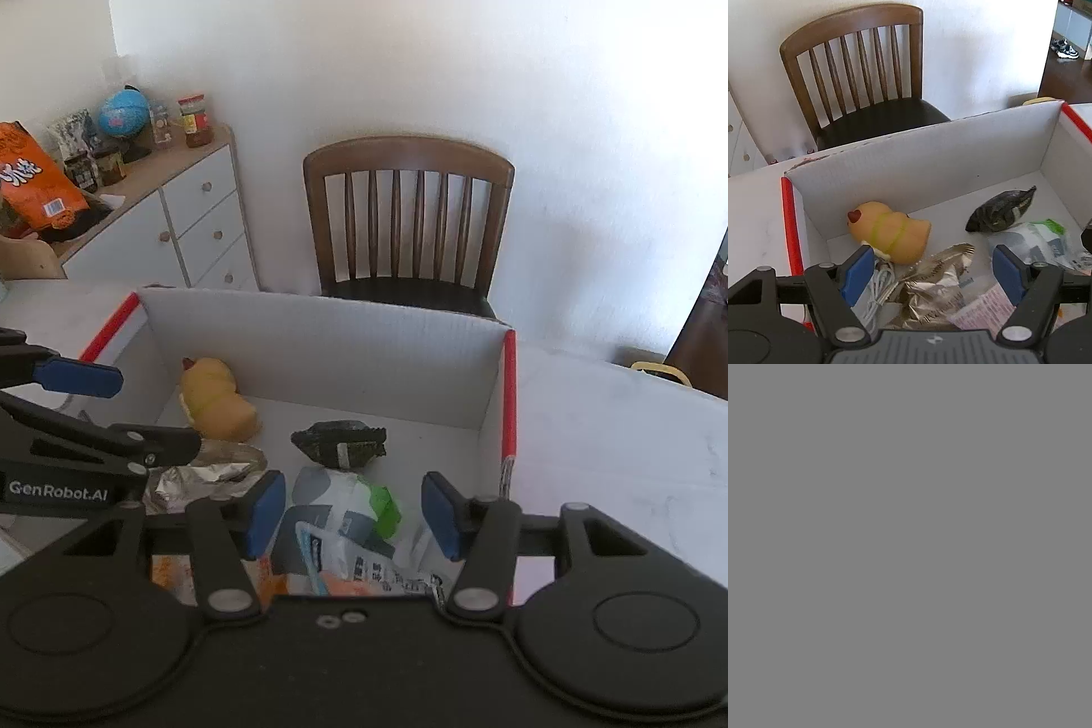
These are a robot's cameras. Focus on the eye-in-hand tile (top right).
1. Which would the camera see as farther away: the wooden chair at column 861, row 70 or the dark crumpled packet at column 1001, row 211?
the wooden chair
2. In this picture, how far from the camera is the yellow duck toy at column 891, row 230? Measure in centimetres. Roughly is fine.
~24 centimetres
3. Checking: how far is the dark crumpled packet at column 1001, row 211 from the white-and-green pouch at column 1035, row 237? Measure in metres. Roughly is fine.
~0.04 metres
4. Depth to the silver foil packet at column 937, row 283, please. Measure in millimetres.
~210 millimetres
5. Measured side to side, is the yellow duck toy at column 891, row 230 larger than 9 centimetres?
nope
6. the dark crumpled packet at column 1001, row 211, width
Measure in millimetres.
~32 millimetres
